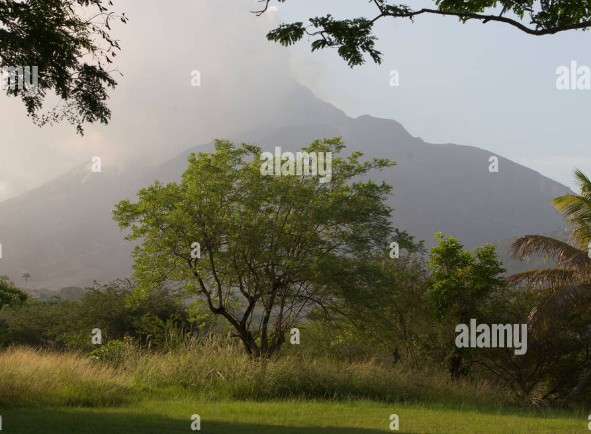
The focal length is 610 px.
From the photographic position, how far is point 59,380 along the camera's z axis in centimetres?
1232

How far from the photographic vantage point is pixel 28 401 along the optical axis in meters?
11.2

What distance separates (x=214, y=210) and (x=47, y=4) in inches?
397

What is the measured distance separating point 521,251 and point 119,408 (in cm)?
1374

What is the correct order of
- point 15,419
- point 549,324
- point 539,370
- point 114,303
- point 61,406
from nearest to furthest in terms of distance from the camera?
point 15,419, point 61,406, point 549,324, point 539,370, point 114,303

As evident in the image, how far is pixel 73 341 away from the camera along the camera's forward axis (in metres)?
27.8

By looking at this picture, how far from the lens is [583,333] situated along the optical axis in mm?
22501

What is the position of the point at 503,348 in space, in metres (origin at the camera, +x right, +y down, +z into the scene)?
(7.63, 4.83, 22.43)

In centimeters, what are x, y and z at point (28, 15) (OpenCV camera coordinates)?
(-440, -333, 990)

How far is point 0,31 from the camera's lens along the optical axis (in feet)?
33.1

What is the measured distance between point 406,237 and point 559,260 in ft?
17.1

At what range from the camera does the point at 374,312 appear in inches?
805

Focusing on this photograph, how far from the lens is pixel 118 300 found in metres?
31.3

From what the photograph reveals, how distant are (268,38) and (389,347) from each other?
17184mm

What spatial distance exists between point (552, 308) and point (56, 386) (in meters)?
13.9

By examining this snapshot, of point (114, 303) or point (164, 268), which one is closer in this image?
point (164, 268)

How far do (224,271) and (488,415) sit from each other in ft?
32.2

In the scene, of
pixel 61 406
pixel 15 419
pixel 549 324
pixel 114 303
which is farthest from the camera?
pixel 114 303

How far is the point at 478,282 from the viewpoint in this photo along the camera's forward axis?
21497 millimetres

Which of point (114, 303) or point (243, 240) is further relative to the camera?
point (114, 303)

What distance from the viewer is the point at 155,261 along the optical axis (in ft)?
63.2

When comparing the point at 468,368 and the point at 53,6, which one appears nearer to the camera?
the point at 53,6

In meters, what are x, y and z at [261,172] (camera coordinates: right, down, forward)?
(-1.18, -1.54, 20.79)
